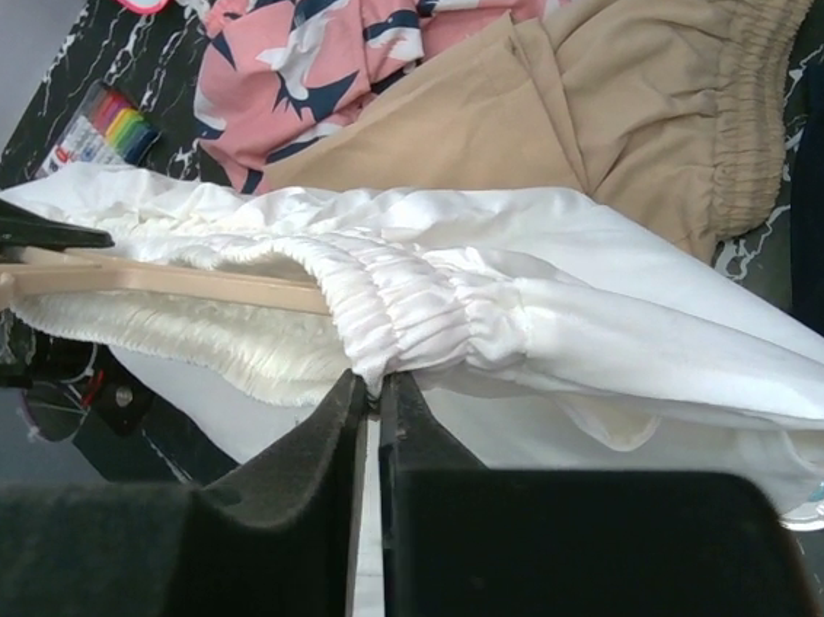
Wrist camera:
Input: Is the pink navy-patterned garment located at column 326, row 18 located up or down from the white fabric located at column 597, row 357, as seen in the picture?
[A] up [B] down
Output: [A]
Input: Which is it in the photo: is the white fabric located at column 597, row 357 to the left or to the right of the pink navy-patterned garment located at column 326, row 18?
[A] right [B] left
Output: [A]
Input: compared to the pink navy-patterned garment located at column 326, row 18, is the white fabric located at column 597, row 357 closer to or farther from the camera?
[A] closer [B] farther
Output: [A]
